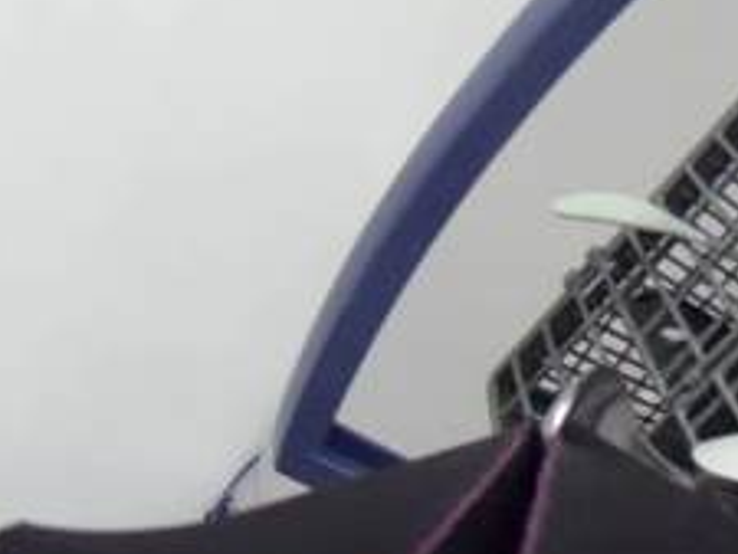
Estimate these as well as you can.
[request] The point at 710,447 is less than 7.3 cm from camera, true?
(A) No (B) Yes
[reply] A
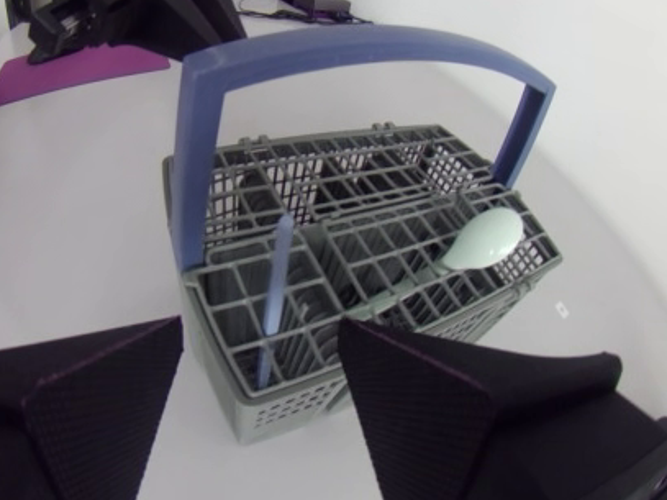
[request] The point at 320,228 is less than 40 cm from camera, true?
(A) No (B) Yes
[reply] B
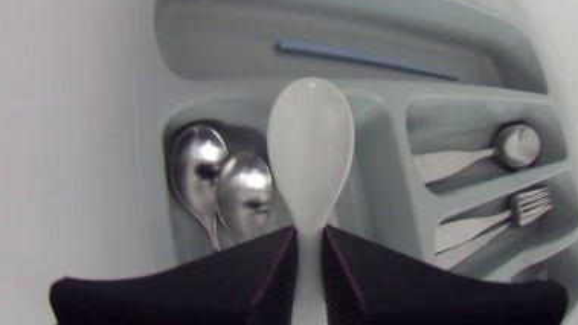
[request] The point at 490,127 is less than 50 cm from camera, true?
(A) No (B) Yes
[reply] B
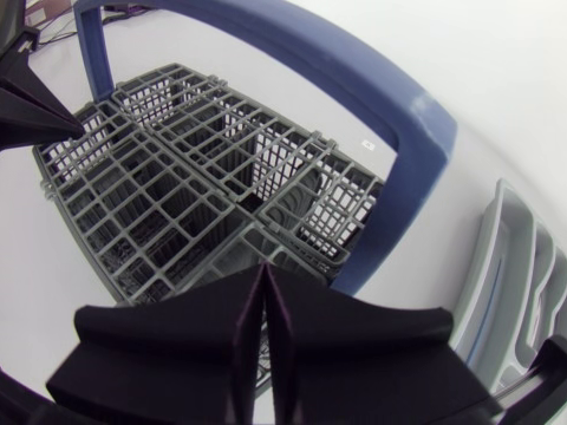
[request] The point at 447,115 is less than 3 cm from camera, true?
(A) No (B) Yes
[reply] A
